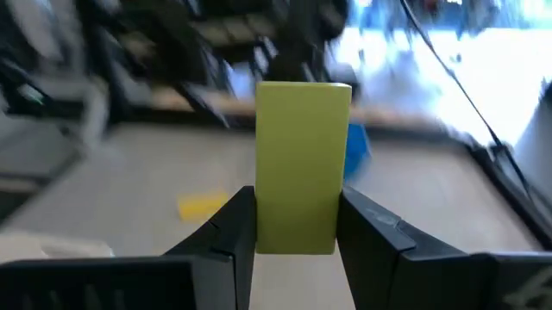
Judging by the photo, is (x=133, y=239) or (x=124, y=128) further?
(x=124, y=128)

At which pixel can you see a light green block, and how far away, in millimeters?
[301, 168], 88 millimeters

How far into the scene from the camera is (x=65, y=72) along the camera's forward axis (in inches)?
24.27

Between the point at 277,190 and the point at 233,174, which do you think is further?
the point at 233,174

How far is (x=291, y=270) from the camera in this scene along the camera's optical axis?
0.324 metres

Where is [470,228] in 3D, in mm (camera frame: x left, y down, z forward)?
(-267, 104, 377)

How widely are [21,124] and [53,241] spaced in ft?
1.617

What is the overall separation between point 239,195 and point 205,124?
516mm

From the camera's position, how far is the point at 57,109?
0.631 m

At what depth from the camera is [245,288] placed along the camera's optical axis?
3.04 inches

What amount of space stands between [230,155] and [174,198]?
0.430 feet

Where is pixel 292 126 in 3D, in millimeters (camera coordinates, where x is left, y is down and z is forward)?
(-6, -8, 84)

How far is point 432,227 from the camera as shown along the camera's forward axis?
37.7 centimetres

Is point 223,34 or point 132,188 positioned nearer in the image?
point 223,34

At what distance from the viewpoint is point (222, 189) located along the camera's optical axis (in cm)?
43.5

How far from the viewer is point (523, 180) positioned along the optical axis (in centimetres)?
44.7

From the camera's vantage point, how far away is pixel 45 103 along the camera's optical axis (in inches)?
24.88

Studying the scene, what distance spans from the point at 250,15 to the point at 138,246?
30.0 cm
